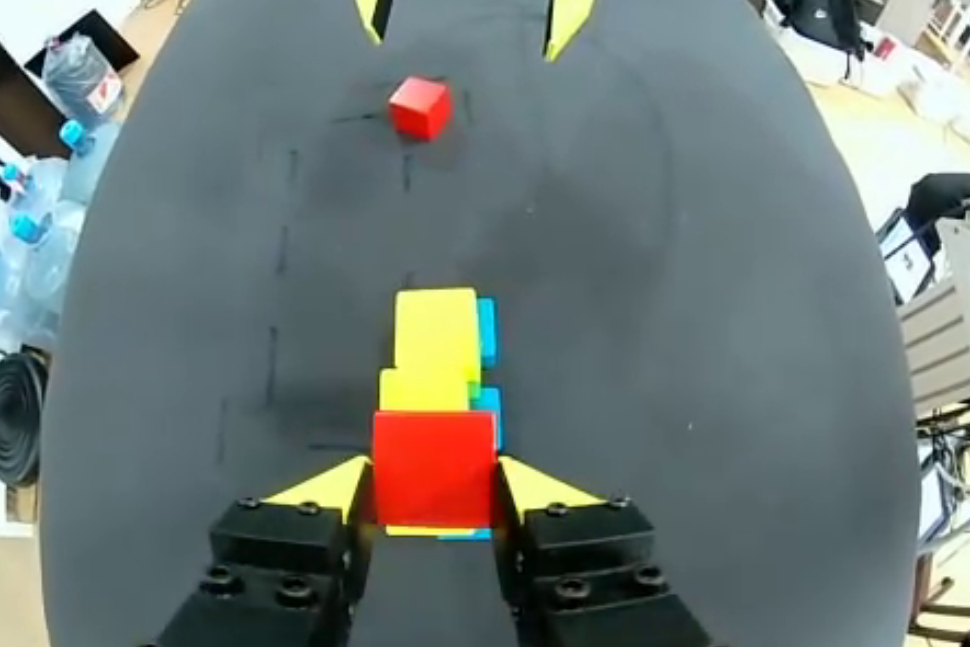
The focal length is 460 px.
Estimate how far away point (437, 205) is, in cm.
29.5
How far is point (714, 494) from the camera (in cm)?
20.7
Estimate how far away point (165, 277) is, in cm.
29.9
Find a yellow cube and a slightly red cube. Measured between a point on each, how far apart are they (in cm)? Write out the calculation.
Yellow cube: at (407, 389), depth ≈ 16.2 cm
Slightly red cube: at (422, 108), depth ≈ 29.0 cm
Difference in the image plane ≈ 15.5 cm
Depth difference = 29.0 - 16.2 = 12.8 cm
Straight-line distance = √(difference in the image plane² + depth difference²) = √(15.5² + 12.8²) = 20.1 cm
